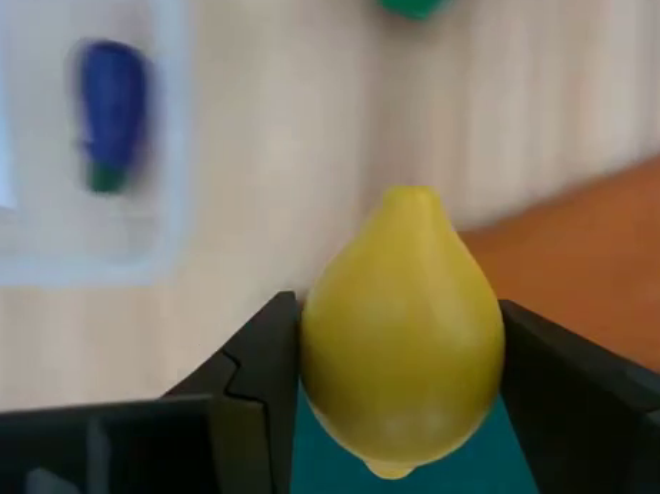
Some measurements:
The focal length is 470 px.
Question: Can the hand, opened 100mm, get around the yellow produce? Reply YES or NO.
Answer: YES

Question: Depth check: which is nearer the camera, the dark green cloth seen at (485, 467) or the yellow produce?
Answer: the yellow produce

